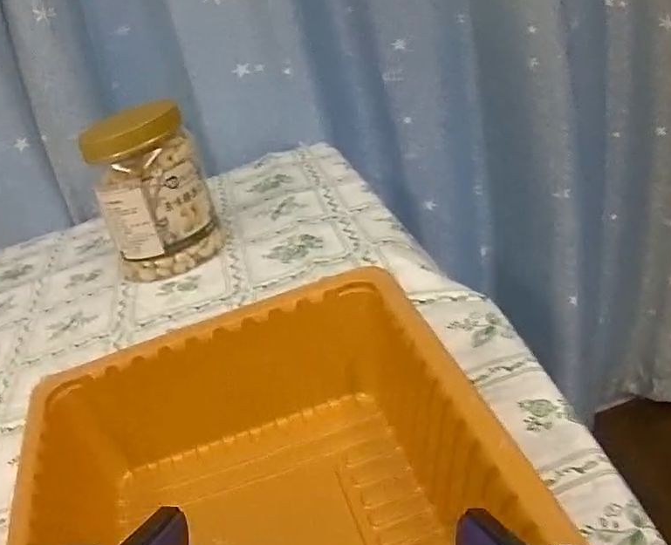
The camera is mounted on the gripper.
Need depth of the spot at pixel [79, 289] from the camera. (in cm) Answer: 58.6 centimetres.
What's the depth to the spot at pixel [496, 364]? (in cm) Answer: 37.3 centimetres.
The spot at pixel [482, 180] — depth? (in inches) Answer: 37.7 inches.
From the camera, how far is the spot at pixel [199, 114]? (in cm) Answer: 78.7 centimetres.
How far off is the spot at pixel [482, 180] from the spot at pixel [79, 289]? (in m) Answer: 0.610 metres.
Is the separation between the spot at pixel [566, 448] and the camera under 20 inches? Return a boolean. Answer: True
